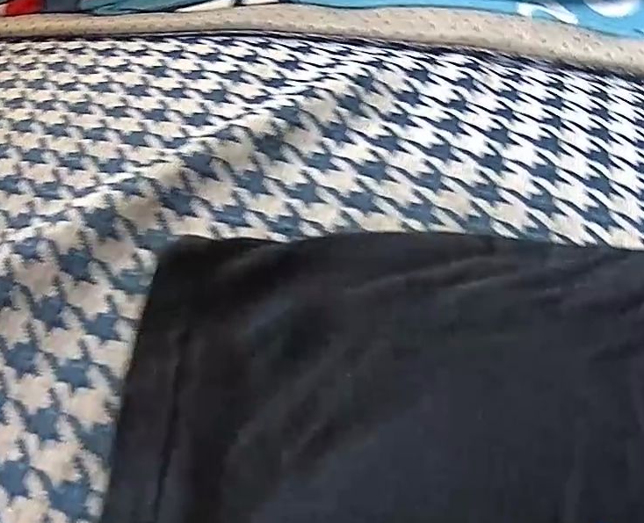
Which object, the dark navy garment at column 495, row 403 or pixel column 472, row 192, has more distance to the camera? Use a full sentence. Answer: Comparing how far the dark navy garment at column 495, row 403 and pixel column 472, row 192 are from the camera, the farther is pixel column 472, row 192.
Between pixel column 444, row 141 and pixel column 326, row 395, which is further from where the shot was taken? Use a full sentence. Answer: Seen from the camera, of pixel column 326, row 395 and pixel column 444, row 141 the further one is pixel column 444, row 141.
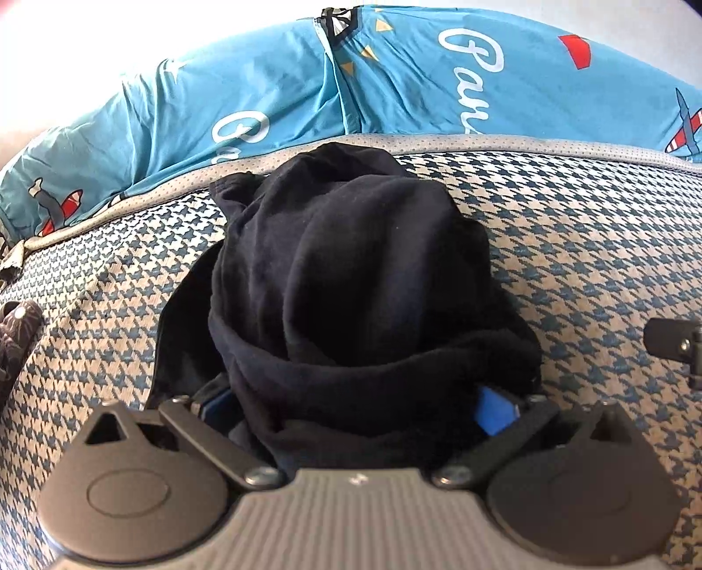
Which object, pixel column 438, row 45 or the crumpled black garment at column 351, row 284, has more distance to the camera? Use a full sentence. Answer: Comparing how far pixel column 438, row 45 and the crumpled black garment at column 351, row 284 are from the camera, the farther is pixel column 438, row 45.
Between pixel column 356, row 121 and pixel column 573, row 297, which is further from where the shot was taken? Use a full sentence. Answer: Seen from the camera, of pixel column 573, row 297 and pixel column 356, row 121 the further one is pixel column 356, row 121.
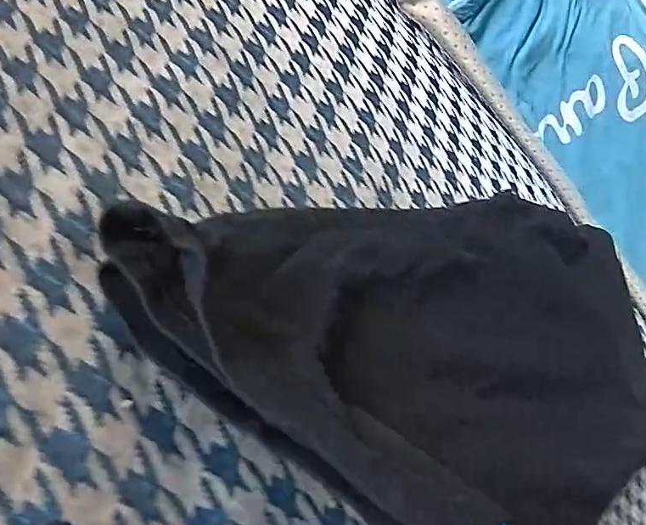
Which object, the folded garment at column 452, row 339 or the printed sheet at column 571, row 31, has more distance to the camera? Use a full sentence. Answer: Comparing how far the folded garment at column 452, row 339 and the printed sheet at column 571, row 31 are from the camera, the farther is the printed sheet.
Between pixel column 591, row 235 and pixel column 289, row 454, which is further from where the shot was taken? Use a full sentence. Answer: Seen from the camera, of pixel column 289, row 454 and pixel column 591, row 235 the further one is pixel column 591, row 235.
